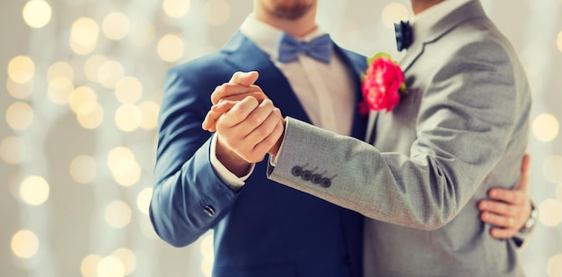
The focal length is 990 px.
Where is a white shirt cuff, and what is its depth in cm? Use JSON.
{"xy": [225, 171], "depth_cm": 170.8}
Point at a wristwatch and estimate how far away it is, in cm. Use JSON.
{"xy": [527, 227], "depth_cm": 200.7}
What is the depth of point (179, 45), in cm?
251.5
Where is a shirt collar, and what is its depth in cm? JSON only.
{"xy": [269, 35], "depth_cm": 199.4}
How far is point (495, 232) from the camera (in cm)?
186.1
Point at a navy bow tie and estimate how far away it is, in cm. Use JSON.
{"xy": [306, 48], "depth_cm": 200.1}
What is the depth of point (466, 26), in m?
1.82
